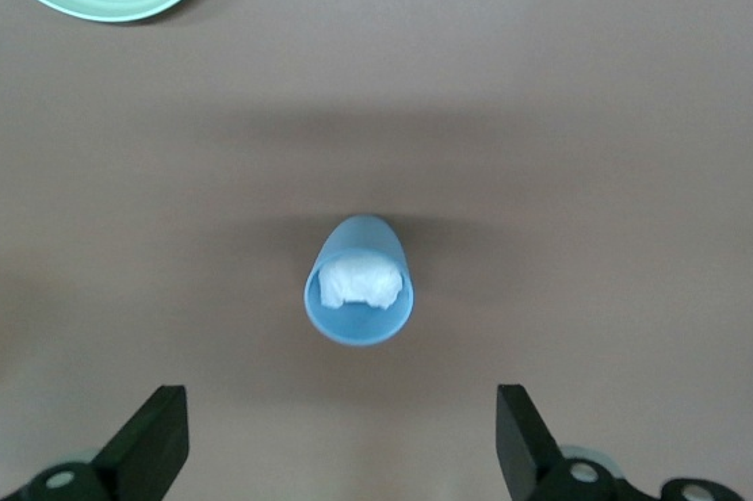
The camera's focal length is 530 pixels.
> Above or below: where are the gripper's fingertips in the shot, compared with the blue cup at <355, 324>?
below
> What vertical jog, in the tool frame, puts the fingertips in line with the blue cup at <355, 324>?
5.9 cm down
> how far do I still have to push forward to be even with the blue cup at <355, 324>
about 24.5 cm
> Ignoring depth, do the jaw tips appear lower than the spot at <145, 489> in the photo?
no
